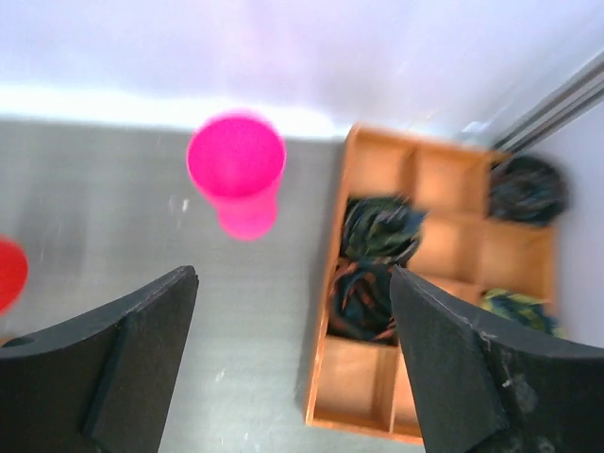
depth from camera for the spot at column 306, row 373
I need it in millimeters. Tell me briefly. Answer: The distance from the camera to the spot at column 306, row 373 is 434mm.
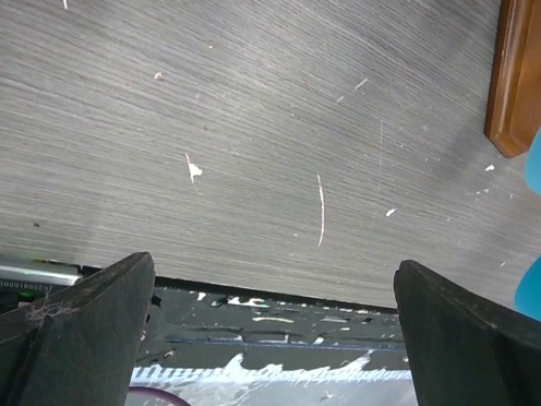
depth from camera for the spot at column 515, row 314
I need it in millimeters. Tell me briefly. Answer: The distance from the camera to the spot at column 515, row 314 is 94mm.
